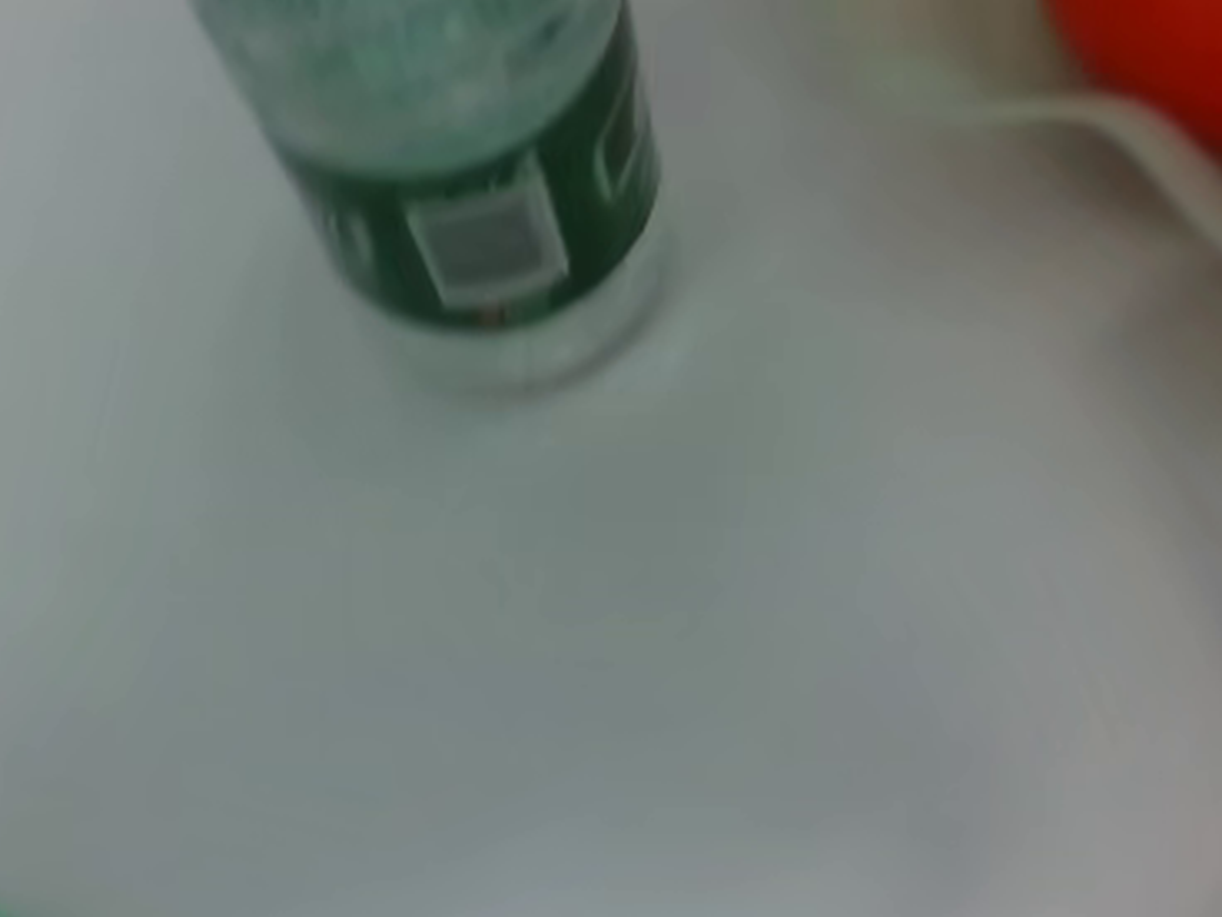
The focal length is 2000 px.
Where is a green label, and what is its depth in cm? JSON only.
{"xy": [493, 247], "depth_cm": 30.3}
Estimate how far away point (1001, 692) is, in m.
0.32
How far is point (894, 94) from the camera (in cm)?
36.4
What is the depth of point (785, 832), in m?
0.32
